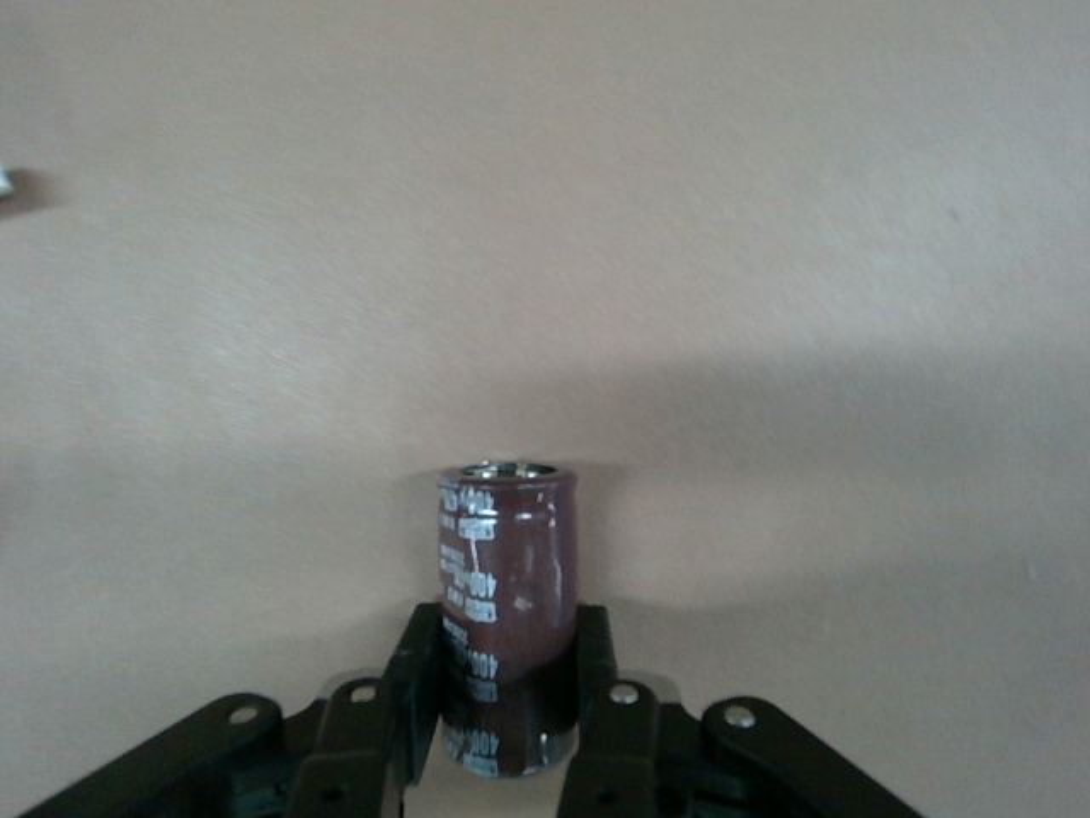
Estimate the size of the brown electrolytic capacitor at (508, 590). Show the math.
Physical size ≈ 6.6 cm
Opposite edges: (508, 462), (508, 776)
Apparent size = 776 - 462 = 314 px
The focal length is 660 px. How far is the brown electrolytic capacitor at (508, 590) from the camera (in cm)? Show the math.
Depth = focal length * physical size / apparent size = 660 * 6.6 / 314 = 13.9 cm
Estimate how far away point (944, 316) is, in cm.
15.9
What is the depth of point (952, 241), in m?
0.16
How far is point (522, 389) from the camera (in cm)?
16.1
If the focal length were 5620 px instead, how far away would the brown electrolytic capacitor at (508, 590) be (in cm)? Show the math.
Depth = focal length * physical size / apparent size = 5620 * 6.6 / 314 = 118.1 cm
